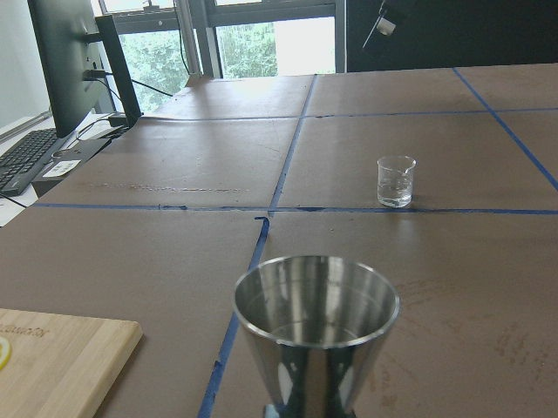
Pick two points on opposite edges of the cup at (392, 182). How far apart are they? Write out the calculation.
Real span ≈ 4.6 cm
Opposite edges: (377, 182), (412, 182)
Span in the image = 412 − 377 = 35 px
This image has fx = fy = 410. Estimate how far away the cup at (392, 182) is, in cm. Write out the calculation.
Distance = focal length × real span ÷ span in the image = 410 × 4.6 ÷ 35 = 53.9 cm
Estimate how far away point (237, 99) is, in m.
1.082
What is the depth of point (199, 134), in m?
0.874
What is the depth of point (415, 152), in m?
0.707
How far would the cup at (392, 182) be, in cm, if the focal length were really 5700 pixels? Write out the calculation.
Distance = focal length × real span ÷ span in the image = 5700 × 4.6 ÷ 35 = 749.1 cm
